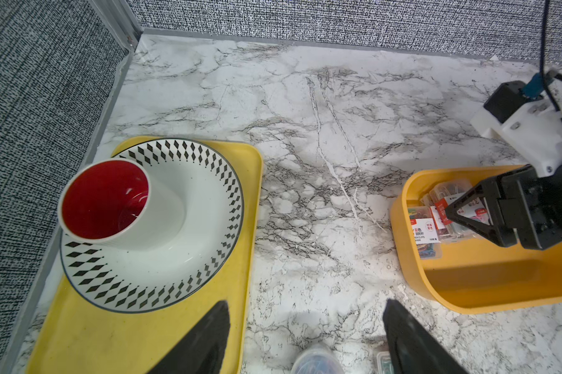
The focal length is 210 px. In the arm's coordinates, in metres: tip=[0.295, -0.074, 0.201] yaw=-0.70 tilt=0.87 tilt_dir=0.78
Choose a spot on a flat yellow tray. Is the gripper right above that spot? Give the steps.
Flat yellow tray: at (126, 335)
Going straight down, the gripper lands at: (288, 294)
Error right in the picture: about -0.184 m
Error up in the picture: about -0.037 m
Picture right, in the arm's axes = (cos(yaw), sin(yaw)) = (cos(-0.70), sin(-0.70)) = (0.765, -0.644)
Picture up, in the arm's axes = (-sin(yaw), cos(yaw)) = (0.644, 0.765)
Move = error right * picture right + error up * picture up = -0.184 * (0.765, -0.644) + (-0.037) * (0.644, 0.765) = (-0.165, 0.090) m
Target = tip + move = (0.295, -0.074) + (-0.165, 0.090) = (0.130, 0.016) m
Distance to move = sqrt((-0.165)^2 + 0.090^2) = 0.188 m
Lined up (within 0.02 m)? 0.188 >= 0.02, so no
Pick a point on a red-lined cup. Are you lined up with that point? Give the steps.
Red-lined cup: at (105, 201)
Going straight down, the gripper lands at: (288, 294)
Error right in the picture: about -0.208 m
Error up in the picture: about 0.092 m
Picture right, in the arm's axes = (cos(yaw), sin(yaw)) = (cos(-0.70), sin(-0.70)) = (0.765, -0.644)
Picture up, in the arm's axes = (-sin(yaw), cos(yaw)) = (0.644, 0.765)
Move = error right * picture right + error up * picture up = -0.208 * (0.765, -0.644) + 0.092 * (0.644, 0.765) = (-0.100, 0.204) m
Target = tip + move = (0.295, -0.074) + (-0.100, 0.204) = (0.195, 0.130) m
Distance to move = sqrt((-0.100)^2 + 0.204^2) = 0.227 m
Lined up (within 0.02 m)? 0.227 >= 0.02, so no
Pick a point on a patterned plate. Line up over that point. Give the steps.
Patterned plate: at (192, 260)
Going straight down, the gripper lands at: (288, 294)
Error right in the picture: about -0.123 m
Error up in the picture: about 0.038 m
Picture right, in the arm's axes = (cos(yaw), sin(yaw)) = (cos(-0.70), sin(-0.70)) = (0.765, -0.644)
Picture up, in the arm's axes = (-sin(yaw), cos(yaw)) = (0.644, 0.765)
Move = error right * picture right + error up * picture up = -0.123 * (0.765, -0.644) + 0.038 * (0.644, 0.765) = (-0.070, 0.108) m
Target = tip + move = (0.295, -0.074) + (-0.070, 0.108) = (0.225, 0.034) m
Distance to move = sqrt((-0.070)^2 + 0.108^2) = 0.129 m
Lined up before the move (within 0.02 m)? 0.129 >= 0.02, so no
